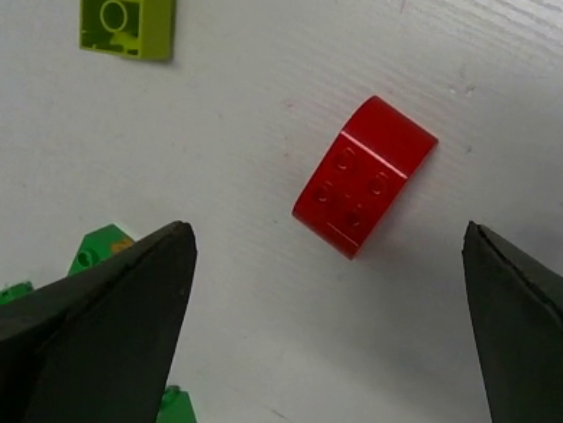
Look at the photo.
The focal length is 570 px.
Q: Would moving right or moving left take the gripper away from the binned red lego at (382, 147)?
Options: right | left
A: left
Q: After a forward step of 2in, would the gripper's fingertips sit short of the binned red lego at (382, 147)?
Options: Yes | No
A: Yes
